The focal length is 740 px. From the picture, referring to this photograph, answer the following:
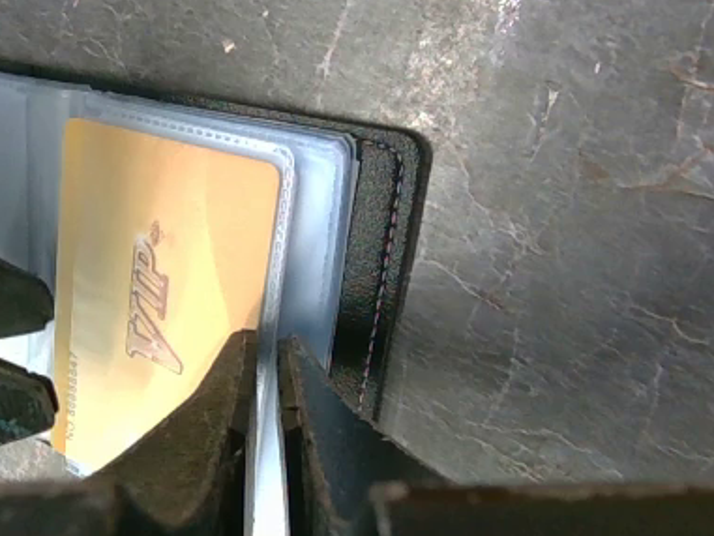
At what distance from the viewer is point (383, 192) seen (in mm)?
141

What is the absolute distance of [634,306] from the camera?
0.423 ft

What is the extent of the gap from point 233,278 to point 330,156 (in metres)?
0.033

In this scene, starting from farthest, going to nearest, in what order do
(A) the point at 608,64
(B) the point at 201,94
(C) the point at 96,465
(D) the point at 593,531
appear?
(C) the point at 96,465 → (B) the point at 201,94 → (A) the point at 608,64 → (D) the point at 593,531

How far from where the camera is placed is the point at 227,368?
0.120 m

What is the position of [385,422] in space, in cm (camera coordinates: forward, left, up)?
(15.4, -0.6, -3.2)

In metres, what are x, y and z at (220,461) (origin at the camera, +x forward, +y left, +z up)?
(0.083, 0.016, -0.022)

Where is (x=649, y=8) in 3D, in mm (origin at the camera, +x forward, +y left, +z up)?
(118, -45, 40)

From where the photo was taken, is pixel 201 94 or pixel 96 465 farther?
pixel 96 465

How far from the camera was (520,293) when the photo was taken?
5.37 inches

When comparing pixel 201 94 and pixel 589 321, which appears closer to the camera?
pixel 589 321

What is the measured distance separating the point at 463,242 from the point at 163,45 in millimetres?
78

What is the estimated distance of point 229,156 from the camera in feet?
0.474

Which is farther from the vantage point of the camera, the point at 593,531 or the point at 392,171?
the point at 392,171

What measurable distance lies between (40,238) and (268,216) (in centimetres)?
6.8

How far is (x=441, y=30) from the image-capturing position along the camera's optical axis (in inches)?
5.20

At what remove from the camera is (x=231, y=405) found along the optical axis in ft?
0.335

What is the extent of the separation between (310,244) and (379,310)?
1.9cm

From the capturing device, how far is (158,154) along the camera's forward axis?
0.496 feet

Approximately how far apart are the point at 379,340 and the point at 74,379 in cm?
7.9

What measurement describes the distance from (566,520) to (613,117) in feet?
0.333

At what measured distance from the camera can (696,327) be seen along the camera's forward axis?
12.6cm

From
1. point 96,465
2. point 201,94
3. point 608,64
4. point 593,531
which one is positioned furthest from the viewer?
point 96,465
